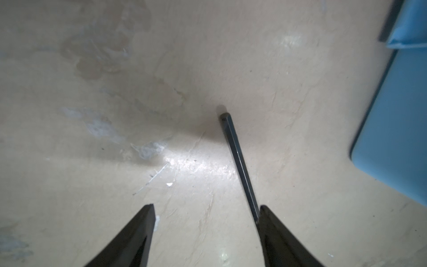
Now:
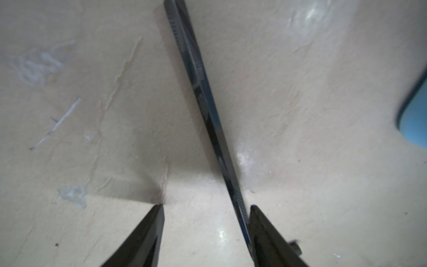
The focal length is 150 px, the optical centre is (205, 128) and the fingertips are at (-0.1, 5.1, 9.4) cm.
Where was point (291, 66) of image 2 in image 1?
[284, 134]
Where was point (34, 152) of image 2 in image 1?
[135, 196]
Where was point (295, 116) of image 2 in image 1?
[288, 160]
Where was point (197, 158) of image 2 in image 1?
[230, 190]
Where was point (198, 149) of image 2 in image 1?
[232, 185]
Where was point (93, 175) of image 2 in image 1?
[166, 208]
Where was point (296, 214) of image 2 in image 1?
[296, 223]
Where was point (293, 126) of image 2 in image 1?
[288, 165]
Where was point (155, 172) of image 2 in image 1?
[204, 201]
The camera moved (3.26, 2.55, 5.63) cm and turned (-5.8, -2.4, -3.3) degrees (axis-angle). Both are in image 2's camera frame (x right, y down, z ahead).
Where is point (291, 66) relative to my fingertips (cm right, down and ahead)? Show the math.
In image 1: (284, 134)
Lens distortion: small, but non-square pixels can throw off triangulation
Estimated depth ~ 7.6 cm
Right of the camera ~ 4.4 cm
Down from the camera ~ -3.0 cm
Offset = (right, down, depth) - fingertips = (4.4, -3.0, 7.6) - (-0.1, 5.1, 9.4) = (4.5, -8.1, -1.8) cm
Between the fingers? no
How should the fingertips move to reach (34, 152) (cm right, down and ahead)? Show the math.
In image 1: (135, 196)
Lens distortion: small
With the camera's turn undone = (135, 196) rotated by (5.8, 2.4, 3.3) degrees = (142, 174)
Shift in x = 142 - 34 = 108 px
Pixels from centre = 142 - 205 = -63 px
Depth = (focal length * move right - pixels from centre * move ahead) / shift = (150 * 3.26 - (-63) * 5.63) / 108 = (489 - (-354.69)) / 108 = 843.69 / 108 = 7.8 cm
Right of the camera = (x - centre x) * depth / focal length = (34 - 205) * 7.8 / 150 = -8.9 cm
Down from the camera = (y - centre y) * depth / focal length = (152 - 128) * 7.8 / 150 = 1.2 cm
Offset = (right, down, depth) - fingertips = (-8.9, 1.2, 7.8) - (-0.1, 5.1, 9.4) = (-8.8, -3.9, -1.6) cm
Between the fingers? no
